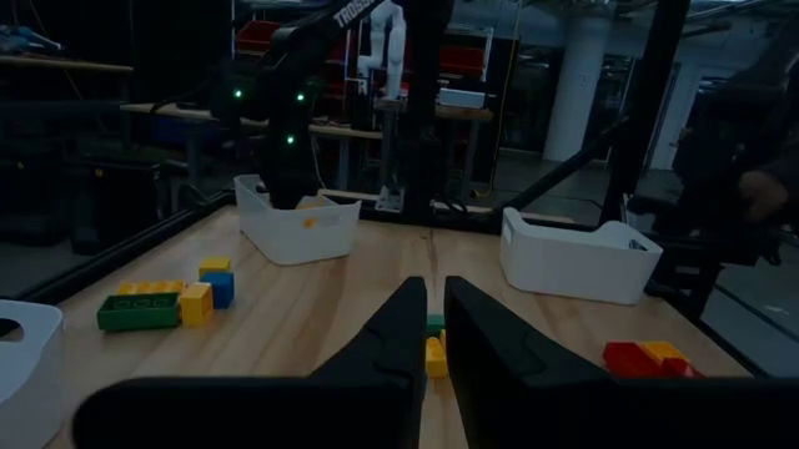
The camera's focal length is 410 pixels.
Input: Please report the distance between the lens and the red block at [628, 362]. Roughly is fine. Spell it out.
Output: Fifteen inches.
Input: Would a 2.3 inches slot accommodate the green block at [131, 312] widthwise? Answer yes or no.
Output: Yes.
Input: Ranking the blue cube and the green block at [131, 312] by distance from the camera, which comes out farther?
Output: The blue cube.
